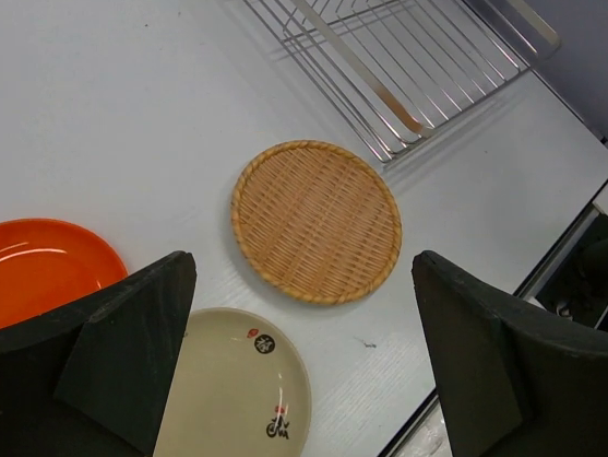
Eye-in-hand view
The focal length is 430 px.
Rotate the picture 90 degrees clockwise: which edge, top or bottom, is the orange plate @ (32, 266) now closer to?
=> top
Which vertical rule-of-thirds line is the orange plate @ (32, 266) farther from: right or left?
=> right
